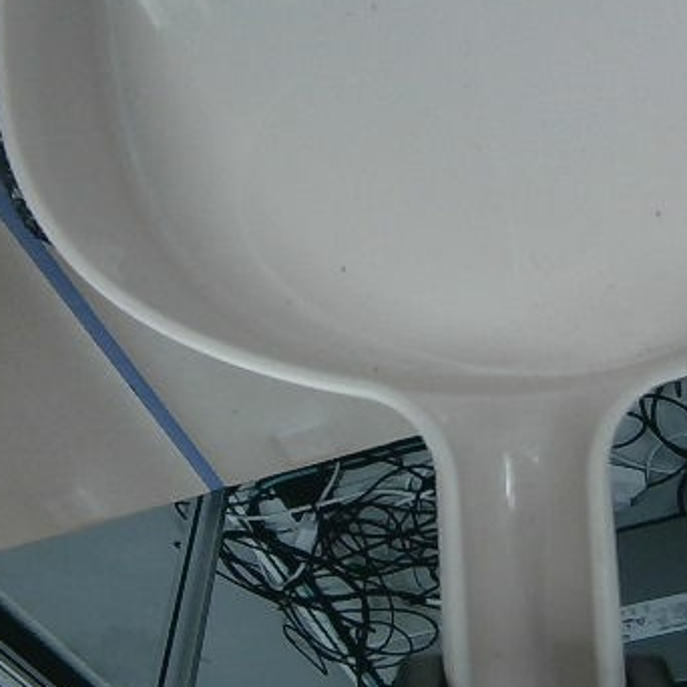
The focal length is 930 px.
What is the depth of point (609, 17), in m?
0.237
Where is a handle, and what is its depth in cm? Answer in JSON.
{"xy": [527, 527], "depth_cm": 16.0}
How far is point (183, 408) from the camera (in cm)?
59.5
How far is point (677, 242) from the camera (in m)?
0.230
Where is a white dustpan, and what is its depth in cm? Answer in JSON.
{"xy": [487, 165], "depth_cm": 23.9}
